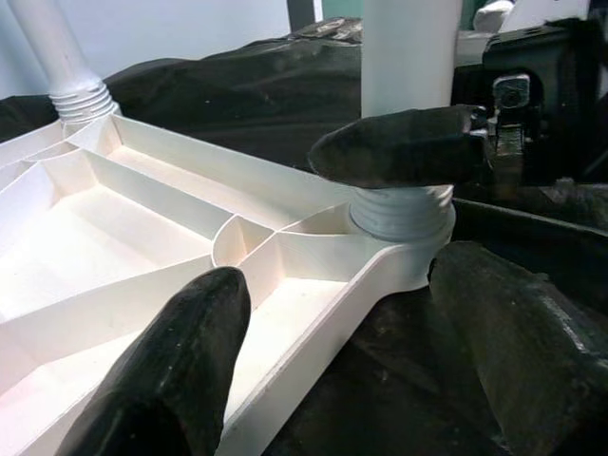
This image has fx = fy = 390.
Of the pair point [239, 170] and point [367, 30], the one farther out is point [239, 170].
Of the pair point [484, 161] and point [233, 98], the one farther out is point [233, 98].
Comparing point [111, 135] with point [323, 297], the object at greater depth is point [111, 135].
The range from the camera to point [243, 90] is 16.9 inches.
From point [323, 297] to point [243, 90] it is 12.4 inches.
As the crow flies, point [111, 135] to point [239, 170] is 6.1 inches.
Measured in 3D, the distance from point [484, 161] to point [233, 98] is 13.4 inches.
